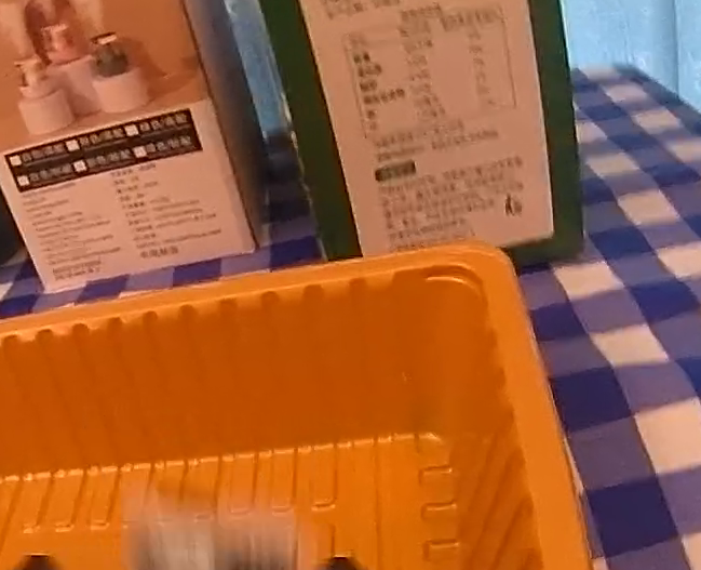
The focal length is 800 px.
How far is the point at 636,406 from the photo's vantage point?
0.304m

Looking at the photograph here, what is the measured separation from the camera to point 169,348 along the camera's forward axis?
296 mm

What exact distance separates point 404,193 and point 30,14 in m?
0.210

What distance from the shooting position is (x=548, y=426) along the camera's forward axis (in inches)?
8.58

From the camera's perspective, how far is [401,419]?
305 mm

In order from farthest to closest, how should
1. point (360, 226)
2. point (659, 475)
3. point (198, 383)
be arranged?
point (360, 226), point (198, 383), point (659, 475)

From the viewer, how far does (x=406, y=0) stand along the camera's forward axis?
0.318m

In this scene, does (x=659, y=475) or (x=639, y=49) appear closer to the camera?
(x=659, y=475)

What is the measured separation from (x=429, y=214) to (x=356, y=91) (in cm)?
6.8

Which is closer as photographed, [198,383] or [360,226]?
[198,383]

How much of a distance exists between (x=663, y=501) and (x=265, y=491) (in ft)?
0.488

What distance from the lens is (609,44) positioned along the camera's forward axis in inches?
24.45

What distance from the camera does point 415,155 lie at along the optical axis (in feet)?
1.162

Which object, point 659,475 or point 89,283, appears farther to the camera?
point 89,283

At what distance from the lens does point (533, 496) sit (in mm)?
200

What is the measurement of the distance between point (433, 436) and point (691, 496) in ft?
0.333

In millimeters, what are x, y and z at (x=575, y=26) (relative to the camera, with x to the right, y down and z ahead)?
(186, -208, 615)

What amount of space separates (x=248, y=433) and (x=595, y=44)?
0.471 m

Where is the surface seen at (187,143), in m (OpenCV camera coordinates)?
(-0.085, -0.076, 0.422)

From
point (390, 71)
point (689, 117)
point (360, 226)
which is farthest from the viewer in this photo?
point (689, 117)

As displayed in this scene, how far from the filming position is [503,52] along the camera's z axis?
0.336 meters

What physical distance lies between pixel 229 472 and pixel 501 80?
0.657ft

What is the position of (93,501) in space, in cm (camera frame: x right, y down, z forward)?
(-10.2, 8.6, 30.5)
